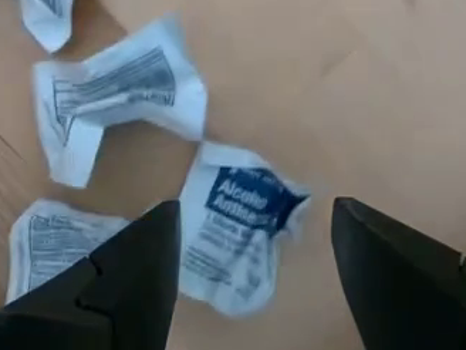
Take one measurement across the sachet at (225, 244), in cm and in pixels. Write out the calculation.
Actual size ≈ 4.2 cm
Opposite edges: (204, 302), (259, 157)
Size in the image = √((259 − 204)² + (302 − 157)²) = 155 px
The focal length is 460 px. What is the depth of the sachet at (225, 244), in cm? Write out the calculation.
Depth = focal length × actual size / size in the image = 460 × 4.2 / 155 = 12.5 cm
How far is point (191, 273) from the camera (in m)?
0.123
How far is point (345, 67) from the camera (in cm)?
12.4
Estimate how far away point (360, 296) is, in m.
0.090
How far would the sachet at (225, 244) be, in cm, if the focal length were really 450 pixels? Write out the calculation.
Depth = focal length × actual size / size in the image = 450 × 4.2 / 155 = 12.2 cm
